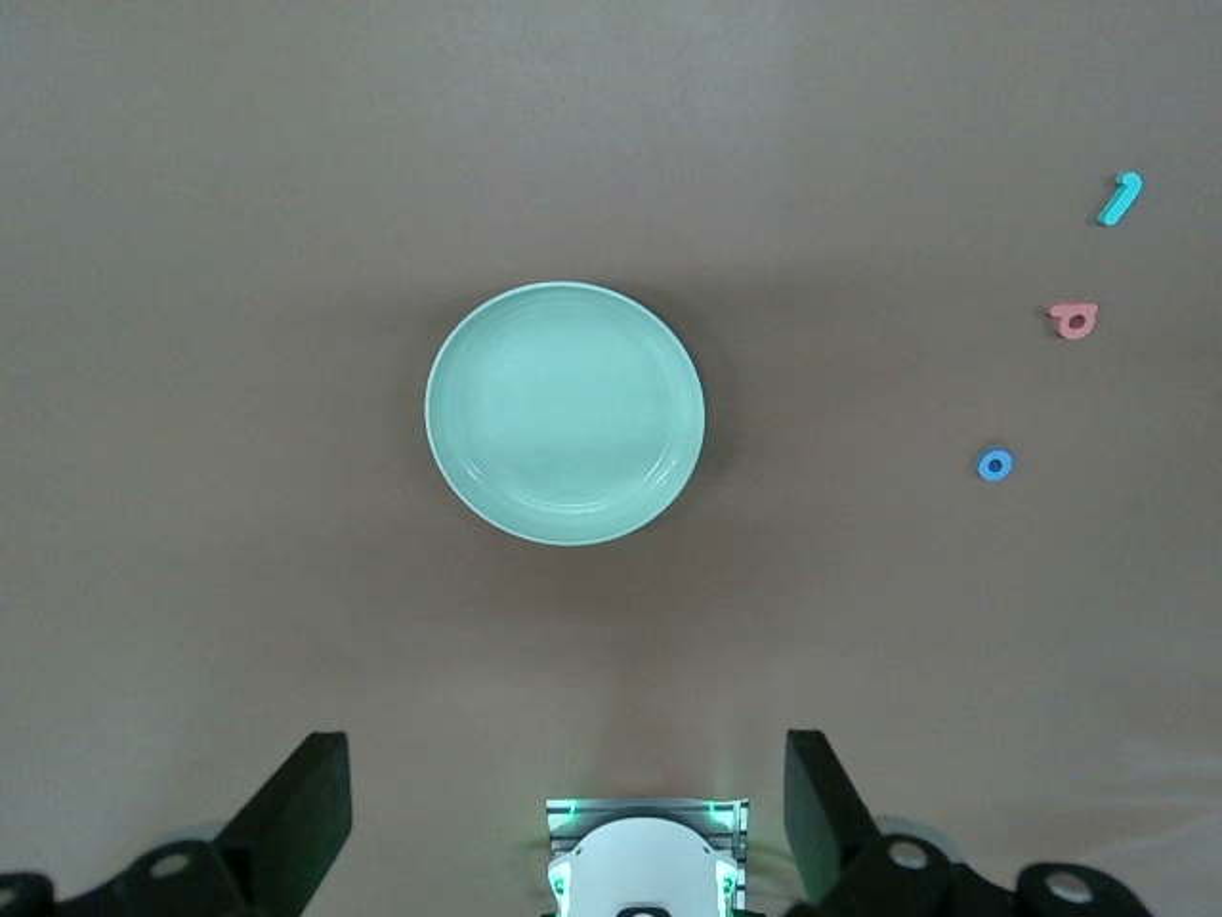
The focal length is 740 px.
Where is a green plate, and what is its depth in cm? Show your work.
Position in the image: (562, 402)
Opposite edges: (426, 413), (703, 413)
Apparent span = 703 - 426 = 277 px
Actual span ≈ 19.7 cm
Depth = focal length · actual span / apparent span = 740 · 19.7 / 277 = 52.6 cm
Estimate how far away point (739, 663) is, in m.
0.64
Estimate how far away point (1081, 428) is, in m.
0.55
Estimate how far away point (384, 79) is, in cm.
46.3
